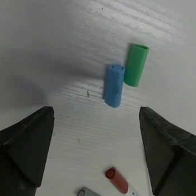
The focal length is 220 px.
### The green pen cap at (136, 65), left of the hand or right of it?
Right.

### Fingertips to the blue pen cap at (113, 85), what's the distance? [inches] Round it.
Approx. 1 in.

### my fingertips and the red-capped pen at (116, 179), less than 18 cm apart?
Yes.

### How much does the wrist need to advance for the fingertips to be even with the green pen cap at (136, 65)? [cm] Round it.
Approx. 3 cm.

